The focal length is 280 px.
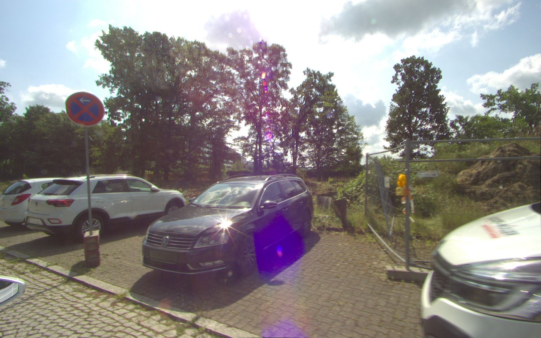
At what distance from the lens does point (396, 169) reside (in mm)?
11590

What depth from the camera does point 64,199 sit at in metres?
6.33

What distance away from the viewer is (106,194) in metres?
7.06

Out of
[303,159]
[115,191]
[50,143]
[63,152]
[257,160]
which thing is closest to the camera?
[115,191]

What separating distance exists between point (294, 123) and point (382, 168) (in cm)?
5012

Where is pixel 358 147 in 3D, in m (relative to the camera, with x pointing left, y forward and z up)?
(-15.21, 48.06, 4.48)

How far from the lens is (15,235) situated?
7578 mm

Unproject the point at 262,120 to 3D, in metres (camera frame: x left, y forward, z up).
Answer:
(1.54, 49.21, 9.20)

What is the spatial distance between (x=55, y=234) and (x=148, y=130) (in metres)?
44.7

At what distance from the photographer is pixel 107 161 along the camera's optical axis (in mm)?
53639

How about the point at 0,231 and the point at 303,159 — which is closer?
the point at 0,231

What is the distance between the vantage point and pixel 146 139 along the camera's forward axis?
183 ft

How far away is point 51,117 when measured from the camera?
63.1 metres

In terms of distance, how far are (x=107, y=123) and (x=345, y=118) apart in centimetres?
4681

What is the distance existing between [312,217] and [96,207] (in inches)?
212

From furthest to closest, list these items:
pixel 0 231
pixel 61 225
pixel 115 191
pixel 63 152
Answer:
pixel 63 152
pixel 0 231
pixel 115 191
pixel 61 225

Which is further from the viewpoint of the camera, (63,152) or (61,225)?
(63,152)

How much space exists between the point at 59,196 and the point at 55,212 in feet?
1.48

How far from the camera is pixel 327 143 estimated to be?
173 feet

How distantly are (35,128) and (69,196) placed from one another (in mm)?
84732

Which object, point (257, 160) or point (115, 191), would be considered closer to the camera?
point (115, 191)

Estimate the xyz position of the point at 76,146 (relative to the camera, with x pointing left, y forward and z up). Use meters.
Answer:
(48.67, 69.28, 6.60)

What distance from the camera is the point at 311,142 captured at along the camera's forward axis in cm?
4803
